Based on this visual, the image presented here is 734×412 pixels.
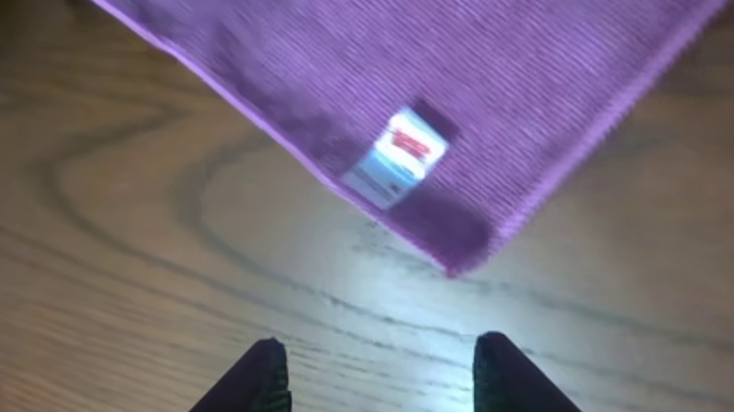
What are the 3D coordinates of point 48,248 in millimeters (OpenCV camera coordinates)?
(-171, 23, 310)

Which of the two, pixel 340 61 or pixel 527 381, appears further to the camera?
pixel 340 61

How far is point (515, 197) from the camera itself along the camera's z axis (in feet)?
0.641

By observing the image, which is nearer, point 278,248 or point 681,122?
point 681,122

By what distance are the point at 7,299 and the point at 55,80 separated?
134 millimetres

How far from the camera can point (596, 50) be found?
178 mm

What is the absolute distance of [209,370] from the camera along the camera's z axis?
274 mm

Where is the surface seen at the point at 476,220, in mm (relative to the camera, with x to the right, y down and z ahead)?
(38, 5, 198)

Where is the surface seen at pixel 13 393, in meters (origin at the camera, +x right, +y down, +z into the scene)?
(-0.208, 0.110, 0.344)

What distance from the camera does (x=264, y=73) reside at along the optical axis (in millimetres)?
226

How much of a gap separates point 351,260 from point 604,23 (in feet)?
0.414

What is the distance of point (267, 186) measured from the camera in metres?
0.243

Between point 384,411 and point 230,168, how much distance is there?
0.120 metres

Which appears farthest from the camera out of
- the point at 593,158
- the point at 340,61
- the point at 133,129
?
the point at 133,129

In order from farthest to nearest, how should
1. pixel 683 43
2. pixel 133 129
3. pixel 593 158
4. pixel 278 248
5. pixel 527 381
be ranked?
1. pixel 133 129
2. pixel 278 248
3. pixel 593 158
4. pixel 683 43
5. pixel 527 381

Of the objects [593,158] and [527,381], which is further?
[593,158]

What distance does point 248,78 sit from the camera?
228 millimetres

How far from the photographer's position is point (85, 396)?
1.037 feet

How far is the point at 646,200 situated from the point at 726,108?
0.036 meters

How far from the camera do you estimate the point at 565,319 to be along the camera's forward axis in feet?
0.657

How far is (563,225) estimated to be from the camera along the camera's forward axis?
0.195 m

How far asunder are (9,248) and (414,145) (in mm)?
252

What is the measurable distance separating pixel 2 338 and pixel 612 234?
338 mm
